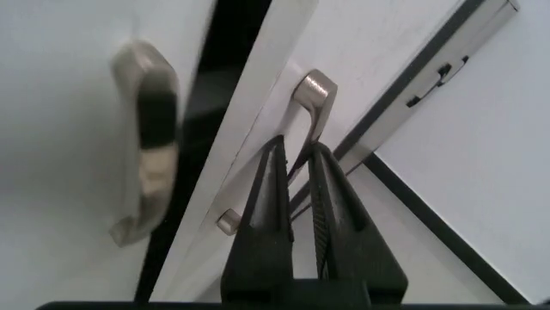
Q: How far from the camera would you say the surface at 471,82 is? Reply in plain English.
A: Roughly 0.757m from the viewpoint.
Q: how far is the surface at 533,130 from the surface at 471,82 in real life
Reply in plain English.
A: About 0.194m.
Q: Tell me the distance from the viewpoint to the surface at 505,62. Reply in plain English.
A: Roughly 0.711m.
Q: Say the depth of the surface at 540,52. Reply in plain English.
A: Estimated at 0.641m.
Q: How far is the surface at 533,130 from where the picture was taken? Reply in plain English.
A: Maybe 0.703m.
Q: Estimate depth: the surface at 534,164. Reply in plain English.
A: 0.726m.
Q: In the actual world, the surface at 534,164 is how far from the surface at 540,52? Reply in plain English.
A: Just about 0.285m.
